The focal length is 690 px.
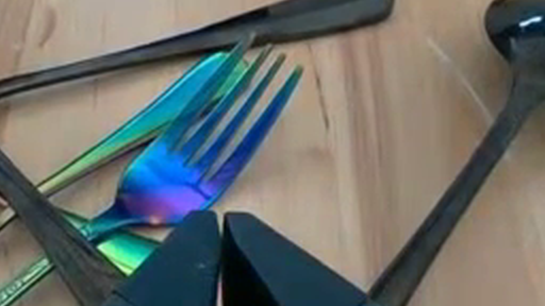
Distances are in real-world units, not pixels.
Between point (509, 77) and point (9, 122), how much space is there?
137mm

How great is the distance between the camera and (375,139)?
184 millimetres

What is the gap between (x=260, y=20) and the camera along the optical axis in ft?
0.673

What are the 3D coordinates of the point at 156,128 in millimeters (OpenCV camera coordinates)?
(-31, -6, 180)

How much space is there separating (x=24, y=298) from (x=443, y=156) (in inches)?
4.26

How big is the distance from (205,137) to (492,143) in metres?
0.070

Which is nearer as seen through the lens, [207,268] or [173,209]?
[207,268]

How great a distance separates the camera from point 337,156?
18.1cm

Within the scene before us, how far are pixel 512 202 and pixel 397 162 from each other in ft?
0.091

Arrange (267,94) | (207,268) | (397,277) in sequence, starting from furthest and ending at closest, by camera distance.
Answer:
1. (267,94)
2. (397,277)
3. (207,268)

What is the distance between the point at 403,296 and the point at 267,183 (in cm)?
4.2

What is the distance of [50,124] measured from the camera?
0.182 meters

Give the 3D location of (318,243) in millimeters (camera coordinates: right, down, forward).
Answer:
(10, 21, 166)

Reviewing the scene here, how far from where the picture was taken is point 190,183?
169mm

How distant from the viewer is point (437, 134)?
0.611ft

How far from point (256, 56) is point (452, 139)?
0.188ft

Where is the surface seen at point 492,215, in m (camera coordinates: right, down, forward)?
(0.051, 0.015, 0.174)

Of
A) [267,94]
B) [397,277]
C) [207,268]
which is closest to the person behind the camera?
[207,268]

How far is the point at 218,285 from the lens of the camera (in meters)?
0.087

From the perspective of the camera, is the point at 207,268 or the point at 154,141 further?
the point at 154,141

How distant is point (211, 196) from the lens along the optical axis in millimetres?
169

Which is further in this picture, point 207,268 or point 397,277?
point 397,277

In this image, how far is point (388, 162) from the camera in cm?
18.0
